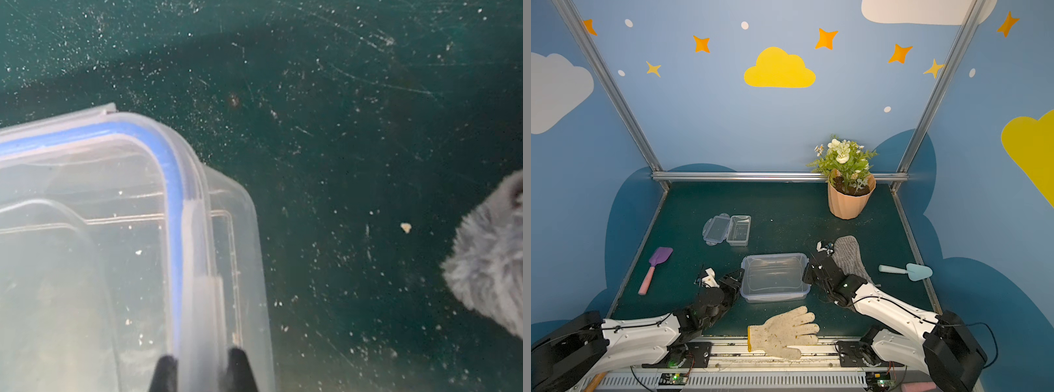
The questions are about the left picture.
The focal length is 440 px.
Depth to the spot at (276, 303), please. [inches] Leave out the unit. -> 7.1
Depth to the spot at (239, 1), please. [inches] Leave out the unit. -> 7.7
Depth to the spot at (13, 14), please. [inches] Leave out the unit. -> 9.3
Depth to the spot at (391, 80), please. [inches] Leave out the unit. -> 6.9
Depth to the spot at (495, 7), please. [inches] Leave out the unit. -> 6.6
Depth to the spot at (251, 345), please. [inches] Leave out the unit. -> 6.9
